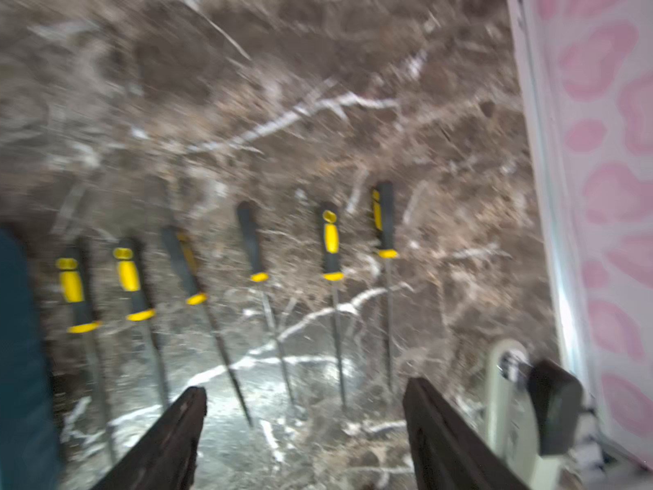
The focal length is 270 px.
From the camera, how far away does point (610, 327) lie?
34.0 centimetres

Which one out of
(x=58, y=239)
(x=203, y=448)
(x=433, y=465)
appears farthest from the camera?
(x=203, y=448)

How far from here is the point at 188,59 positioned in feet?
0.722

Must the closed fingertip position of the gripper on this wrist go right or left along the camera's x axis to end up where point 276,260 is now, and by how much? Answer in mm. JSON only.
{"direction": "left", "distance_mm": 36}

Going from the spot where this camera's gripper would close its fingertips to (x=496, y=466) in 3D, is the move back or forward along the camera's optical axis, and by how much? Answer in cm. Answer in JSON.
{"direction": "back", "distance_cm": 2.9}

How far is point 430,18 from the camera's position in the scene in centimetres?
26.7

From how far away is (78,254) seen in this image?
19.5 centimetres

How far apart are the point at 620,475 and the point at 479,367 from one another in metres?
0.197

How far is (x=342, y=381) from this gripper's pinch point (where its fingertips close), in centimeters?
17.0

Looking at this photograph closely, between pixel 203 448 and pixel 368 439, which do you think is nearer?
pixel 203 448

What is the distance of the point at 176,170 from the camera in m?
0.218

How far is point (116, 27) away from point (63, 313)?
0.222 meters

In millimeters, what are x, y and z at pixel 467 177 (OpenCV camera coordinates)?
(132, -60, 276)

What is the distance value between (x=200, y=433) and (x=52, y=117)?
0.845 feet

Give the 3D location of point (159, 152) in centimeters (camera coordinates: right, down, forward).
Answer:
(-14.0, -7.2, 21.5)

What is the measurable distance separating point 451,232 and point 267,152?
18.4 cm

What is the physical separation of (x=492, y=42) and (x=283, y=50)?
202 millimetres

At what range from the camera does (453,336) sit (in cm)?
27.3

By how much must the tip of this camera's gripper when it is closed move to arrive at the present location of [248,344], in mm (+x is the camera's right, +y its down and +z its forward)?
(-59, 30, 137)

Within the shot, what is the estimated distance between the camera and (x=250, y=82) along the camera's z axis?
0.231m

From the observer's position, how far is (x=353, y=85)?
251mm

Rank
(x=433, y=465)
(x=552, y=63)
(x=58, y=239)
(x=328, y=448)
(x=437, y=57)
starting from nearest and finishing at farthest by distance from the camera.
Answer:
(x=433, y=465)
(x=58, y=239)
(x=328, y=448)
(x=437, y=57)
(x=552, y=63)

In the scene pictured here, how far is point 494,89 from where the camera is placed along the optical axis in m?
0.282

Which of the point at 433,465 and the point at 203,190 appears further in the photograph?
the point at 203,190

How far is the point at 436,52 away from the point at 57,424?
445 millimetres

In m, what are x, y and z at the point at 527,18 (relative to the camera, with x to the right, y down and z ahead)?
(0.210, -0.223, 0.315)

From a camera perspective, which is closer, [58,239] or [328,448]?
[58,239]
